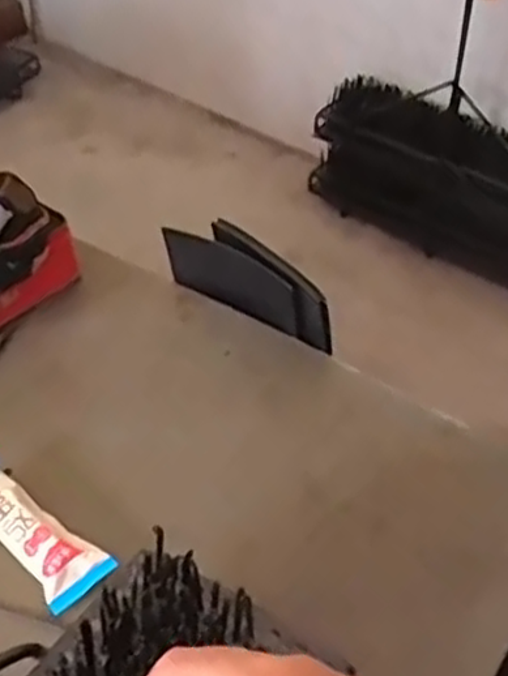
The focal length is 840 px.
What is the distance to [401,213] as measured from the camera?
171.8 cm

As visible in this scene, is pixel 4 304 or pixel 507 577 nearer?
pixel 507 577

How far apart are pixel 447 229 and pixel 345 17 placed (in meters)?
0.48

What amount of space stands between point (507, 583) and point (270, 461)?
0.632 ft

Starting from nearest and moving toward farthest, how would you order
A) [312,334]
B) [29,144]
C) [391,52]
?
[312,334], [391,52], [29,144]

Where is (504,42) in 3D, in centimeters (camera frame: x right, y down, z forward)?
(45.3, -53.4, 151.1)

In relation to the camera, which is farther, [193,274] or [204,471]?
[193,274]

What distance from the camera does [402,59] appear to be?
1.76m

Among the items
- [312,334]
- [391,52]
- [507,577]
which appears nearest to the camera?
[507,577]

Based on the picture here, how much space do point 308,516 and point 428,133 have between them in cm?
119.0

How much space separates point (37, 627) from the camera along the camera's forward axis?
1.807 ft

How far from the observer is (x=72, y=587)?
559 mm

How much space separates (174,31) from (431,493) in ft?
6.29

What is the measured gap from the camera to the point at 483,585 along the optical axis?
0.57 meters

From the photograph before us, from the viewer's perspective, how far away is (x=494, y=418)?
4.792ft

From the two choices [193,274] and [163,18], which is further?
[163,18]

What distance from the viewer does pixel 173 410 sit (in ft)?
2.19

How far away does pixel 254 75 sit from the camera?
2.13 m

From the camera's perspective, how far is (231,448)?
63.2cm

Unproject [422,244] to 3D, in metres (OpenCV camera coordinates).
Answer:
(0.354, -0.195, 1.747)

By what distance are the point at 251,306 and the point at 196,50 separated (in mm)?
1653

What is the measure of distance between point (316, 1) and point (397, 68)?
0.713ft

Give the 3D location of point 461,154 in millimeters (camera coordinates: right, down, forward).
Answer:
(395, -348, 1586)
